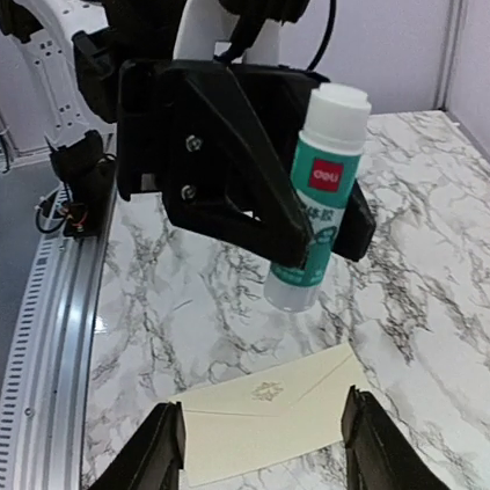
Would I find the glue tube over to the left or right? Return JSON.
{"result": "right"}
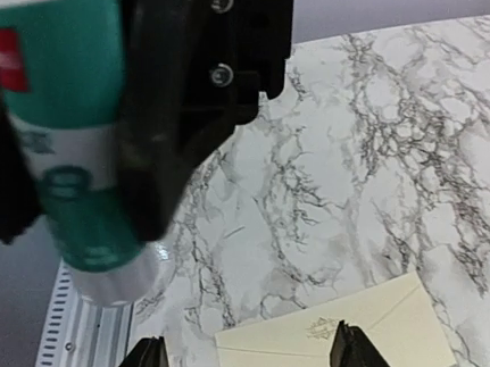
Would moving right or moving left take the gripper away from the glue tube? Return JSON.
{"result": "right"}
